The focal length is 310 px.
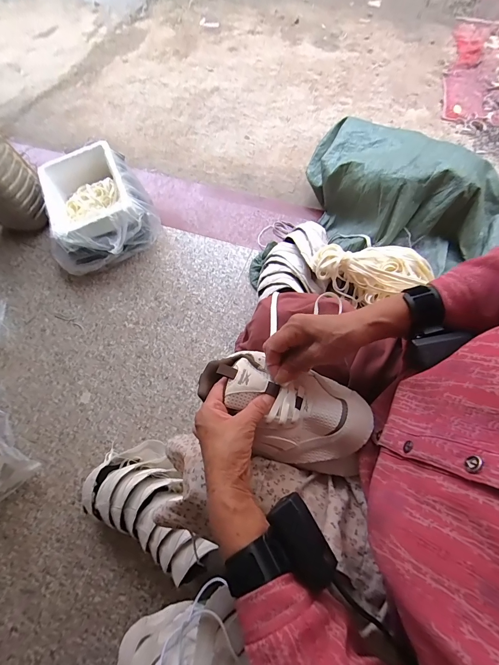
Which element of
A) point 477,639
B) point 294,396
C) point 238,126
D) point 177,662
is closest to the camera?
point 477,639

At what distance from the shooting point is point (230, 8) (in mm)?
1945

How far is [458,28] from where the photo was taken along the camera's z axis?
177.2cm

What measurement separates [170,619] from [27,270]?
111.8 centimetres

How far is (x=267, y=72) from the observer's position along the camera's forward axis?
1610 millimetres

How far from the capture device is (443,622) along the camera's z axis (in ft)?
0.603

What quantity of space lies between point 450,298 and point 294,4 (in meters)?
2.609

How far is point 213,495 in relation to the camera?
292 mm

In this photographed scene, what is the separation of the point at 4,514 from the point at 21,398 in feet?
0.985

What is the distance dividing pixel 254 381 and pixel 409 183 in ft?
2.297

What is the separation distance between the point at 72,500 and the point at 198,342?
519mm

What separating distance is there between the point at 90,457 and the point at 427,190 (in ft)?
3.654

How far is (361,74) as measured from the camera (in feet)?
5.112

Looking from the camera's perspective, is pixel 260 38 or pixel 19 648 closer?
pixel 19 648

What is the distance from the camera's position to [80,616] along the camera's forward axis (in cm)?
68.5

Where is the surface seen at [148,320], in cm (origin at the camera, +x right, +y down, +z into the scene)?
(-31.6, -3.8, 95.7)

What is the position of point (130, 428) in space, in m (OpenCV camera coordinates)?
(-0.326, 0.263, 0.838)

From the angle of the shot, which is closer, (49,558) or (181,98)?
(49,558)

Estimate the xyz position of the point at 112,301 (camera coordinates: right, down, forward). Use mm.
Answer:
(-448, -101, 998)

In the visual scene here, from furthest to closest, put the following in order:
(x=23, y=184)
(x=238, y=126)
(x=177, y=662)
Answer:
(x=238, y=126), (x=23, y=184), (x=177, y=662)

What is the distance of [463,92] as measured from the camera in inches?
58.27

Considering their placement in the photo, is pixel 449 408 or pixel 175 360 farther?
pixel 175 360

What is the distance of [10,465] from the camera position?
78.0cm
